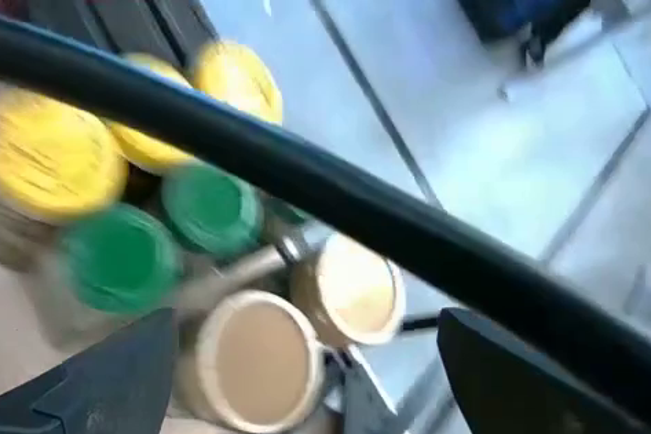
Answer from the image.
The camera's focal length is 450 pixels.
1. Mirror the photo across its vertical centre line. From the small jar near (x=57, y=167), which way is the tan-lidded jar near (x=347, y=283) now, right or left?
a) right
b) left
b) left
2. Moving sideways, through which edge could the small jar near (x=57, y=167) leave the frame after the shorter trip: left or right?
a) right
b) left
b) left
